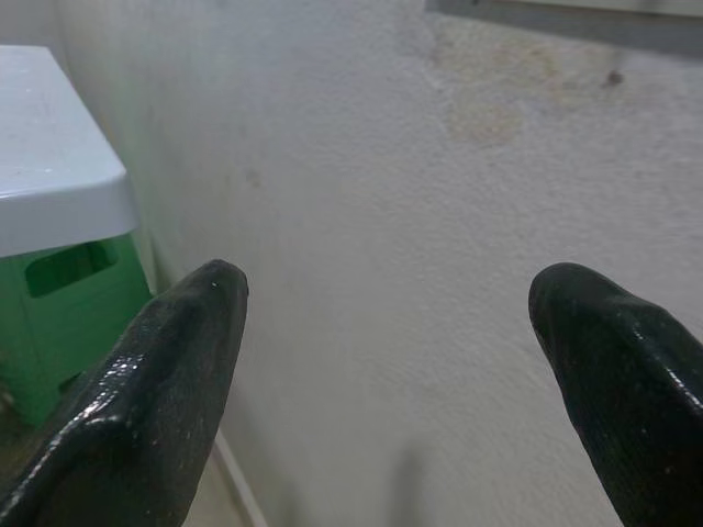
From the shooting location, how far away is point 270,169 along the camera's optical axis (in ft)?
1.219

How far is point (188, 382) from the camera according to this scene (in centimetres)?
6.7

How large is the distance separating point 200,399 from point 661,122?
0.152m

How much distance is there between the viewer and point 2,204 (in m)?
0.293

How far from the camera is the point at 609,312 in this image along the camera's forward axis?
0.075 m

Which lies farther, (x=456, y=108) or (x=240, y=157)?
(x=240, y=157)

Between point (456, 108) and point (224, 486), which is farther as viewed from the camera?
point (224, 486)

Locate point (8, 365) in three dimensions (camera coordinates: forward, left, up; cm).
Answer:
(80.2, 62.1, -19.3)

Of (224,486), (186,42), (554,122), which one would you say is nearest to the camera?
(554,122)

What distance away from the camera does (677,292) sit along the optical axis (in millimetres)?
146

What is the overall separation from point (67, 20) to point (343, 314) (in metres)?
1.033

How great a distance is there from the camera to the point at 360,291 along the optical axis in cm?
29.8

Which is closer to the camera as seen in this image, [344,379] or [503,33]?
[503,33]

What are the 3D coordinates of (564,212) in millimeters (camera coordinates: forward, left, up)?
(169, -81, 18)

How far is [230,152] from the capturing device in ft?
1.432

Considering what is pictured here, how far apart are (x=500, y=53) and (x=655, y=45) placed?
0.056 m

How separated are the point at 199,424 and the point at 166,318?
1.8 centimetres

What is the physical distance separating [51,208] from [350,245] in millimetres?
211

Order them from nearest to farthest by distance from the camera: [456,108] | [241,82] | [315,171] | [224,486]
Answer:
[456,108]
[315,171]
[241,82]
[224,486]

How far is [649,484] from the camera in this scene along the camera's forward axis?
0.210 ft

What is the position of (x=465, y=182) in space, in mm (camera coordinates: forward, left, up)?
(204, -52, 35)

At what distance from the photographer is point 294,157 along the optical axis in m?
0.332

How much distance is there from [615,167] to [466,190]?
0.215 feet
